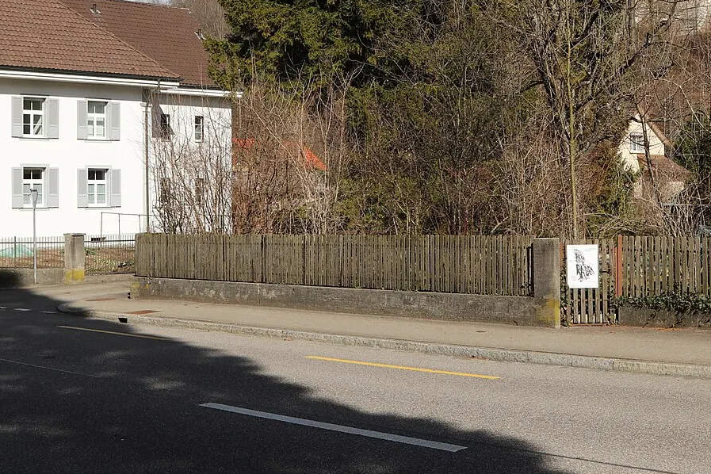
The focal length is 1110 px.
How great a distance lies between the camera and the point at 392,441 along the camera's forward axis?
353 inches

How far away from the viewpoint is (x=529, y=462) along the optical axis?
8175 mm

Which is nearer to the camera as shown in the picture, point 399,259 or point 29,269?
point 399,259

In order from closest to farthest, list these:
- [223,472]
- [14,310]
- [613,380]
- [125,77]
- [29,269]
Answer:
[223,472], [613,380], [14,310], [29,269], [125,77]

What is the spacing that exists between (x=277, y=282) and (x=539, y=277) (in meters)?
6.13

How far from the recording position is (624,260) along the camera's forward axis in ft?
54.2

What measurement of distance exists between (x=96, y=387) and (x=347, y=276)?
8361 millimetres

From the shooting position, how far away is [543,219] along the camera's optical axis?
18.6 metres

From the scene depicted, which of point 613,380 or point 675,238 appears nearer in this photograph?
point 613,380

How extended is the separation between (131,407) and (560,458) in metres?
4.37

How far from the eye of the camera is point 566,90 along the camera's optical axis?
18316 mm

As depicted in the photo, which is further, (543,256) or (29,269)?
(29,269)

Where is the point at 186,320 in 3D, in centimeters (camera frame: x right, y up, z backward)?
(-283, -138, -1897)

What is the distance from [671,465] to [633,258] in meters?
8.73

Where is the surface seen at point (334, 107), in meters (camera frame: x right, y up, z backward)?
(-0.46, 2.80, -23.76)

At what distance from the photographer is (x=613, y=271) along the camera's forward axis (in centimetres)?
1666

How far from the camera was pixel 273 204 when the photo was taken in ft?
75.5

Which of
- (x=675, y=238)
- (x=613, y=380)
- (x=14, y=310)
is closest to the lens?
(x=613, y=380)

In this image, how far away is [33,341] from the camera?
16578 mm

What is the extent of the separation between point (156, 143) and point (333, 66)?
17.0ft

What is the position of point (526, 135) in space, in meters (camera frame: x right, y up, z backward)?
(2.96, 1.76, -18.98)

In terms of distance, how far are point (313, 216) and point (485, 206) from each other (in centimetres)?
407

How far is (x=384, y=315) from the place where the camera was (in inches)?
736
